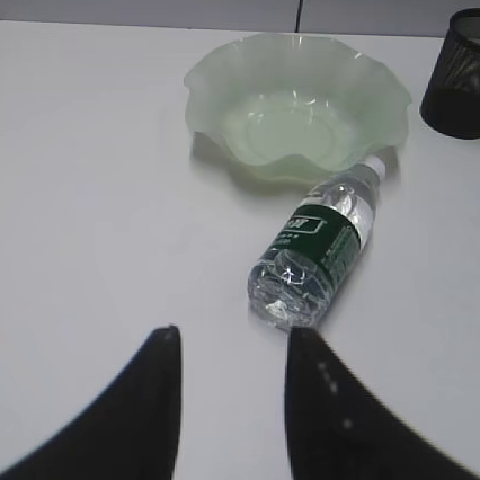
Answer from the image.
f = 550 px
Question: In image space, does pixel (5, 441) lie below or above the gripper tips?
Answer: Pixel (5, 441) appears below the gripper tips in the 2D image.

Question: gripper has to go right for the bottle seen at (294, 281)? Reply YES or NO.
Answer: YES.

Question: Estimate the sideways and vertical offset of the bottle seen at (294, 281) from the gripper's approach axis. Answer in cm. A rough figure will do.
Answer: Shift 5cm right and 10cm down.

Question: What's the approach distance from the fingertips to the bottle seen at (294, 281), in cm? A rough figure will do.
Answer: 24cm from the fingertips.

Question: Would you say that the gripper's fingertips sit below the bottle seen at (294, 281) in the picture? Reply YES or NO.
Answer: YES.

